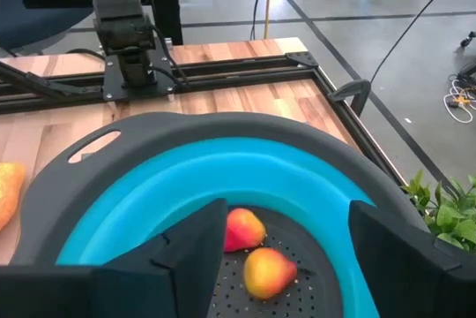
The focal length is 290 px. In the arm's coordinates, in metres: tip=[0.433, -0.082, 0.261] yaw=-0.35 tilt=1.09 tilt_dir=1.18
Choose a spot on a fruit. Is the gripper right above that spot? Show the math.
Fruit: pixel (270, 270)
Where the gripper would land: (271, 285)
Offset right in the picture ≈ -0.001 m
Offset up in the picture ≈ 0.008 m
Picture right, in the arm's axes = (cos(yaw), sin(yaw)) = (cos(-0.35), sin(-0.35)) = (0.939, -0.343)
Picture up, in the arm's axes = (-sin(yaw), cos(yaw)) = (0.343, 0.939)
Move = offset right × picture right + offset up × picture up = -0.001 × (0.939, -0.343) + 0.008 × (0.343, 0.939) = (0.002, 0.008) m
Goal = tip + move = (0.433, -0.082) + (0.002, 0.008) = (0.435, -0.074) m
Distance to move = √(0.002² + 0.008²) = 0.008 m
Lined up (within 0.02 m)? 0.008 < 0.02, so yes
